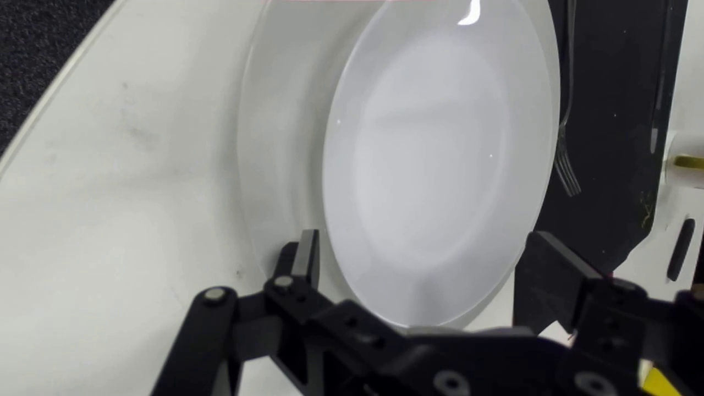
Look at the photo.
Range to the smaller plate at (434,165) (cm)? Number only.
21.9
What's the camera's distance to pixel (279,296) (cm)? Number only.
10.9
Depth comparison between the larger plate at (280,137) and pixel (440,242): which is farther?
pixel (440,242)
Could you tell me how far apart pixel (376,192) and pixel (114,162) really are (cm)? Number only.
11.5
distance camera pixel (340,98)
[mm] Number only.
163
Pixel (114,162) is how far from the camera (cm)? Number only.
12.9
